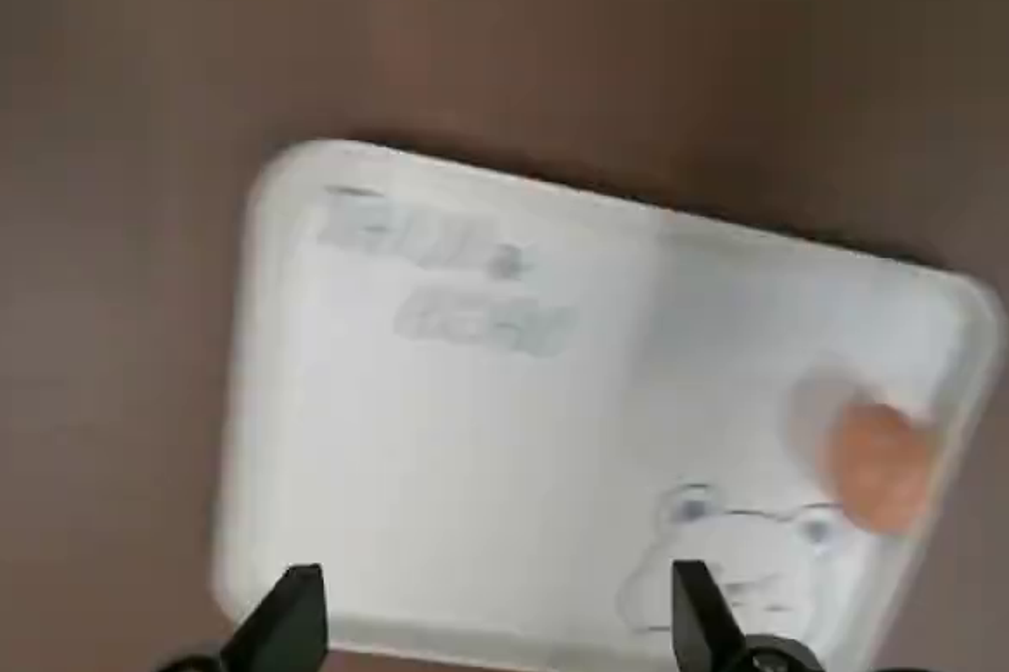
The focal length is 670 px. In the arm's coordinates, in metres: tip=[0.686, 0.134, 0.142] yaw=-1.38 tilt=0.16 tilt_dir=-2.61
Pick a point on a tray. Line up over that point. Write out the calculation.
Tray: pixel (506, 421)
Spot straight below the gripper: (504, 383)
Gap right in the picture ≈ 0.001 m
Gap up in the picture ≈ -0.018 m
Picture right, in the arm's axes = (cos(yaw), sin(yaw)) = (cos(-1.38), sin(-1.38)) = (0.190, -0.982)
Picture up, in the arm's axes = (-sin(yaw), cos(yaw)) = (0.982, 0.190)
Move = gap right × picture right + gap up × picture up = 0.001 × (0.190, -0.982) + (-0.018) × (0.982, 0.190) = (-0.017, -0.004) m
Target = tip + move = (0.686, 0.134) + (-0.017, -0.004) = (0.669, 0.130) m
Distance to move = √((-0.017)² + (-0.004)²) = 0.017 m
Lined up already (within 0.02 m)? 0.017 < 0.02, so yes
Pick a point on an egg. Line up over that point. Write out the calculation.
Egg: pixel (876, 461)
Spot straight below the gripper: (504, 383)
Gap right in the picture ≈ 0.154 m
Gap up in the picture ≈ -0.031 m
Picture right, in the arm's axes = (cos(yaw), sin(yaw)) = (cos(-1.38), sin(-1.38)) = (0.190, -0.982)
Picture up, in the arm's axes = (-sin(yaw), cos(yaw)) = (0.982, 0.190)
Move = gap right × picture right + gap up × picture up = 0.154 × (0.190, -0.982) + (-0.031) × (0.982, 0.190) = (-0.001, -0.157) m
Target = tip + move = (0.686, 0.134) + (-0.001, -0.157) = (0.685, -0.023) m
Distance to move = √((-0.001)² + (-0.157)²) = 0.157 m
Lined up already (within 0.02 m)? 0.157 ≥ 0.02, so no
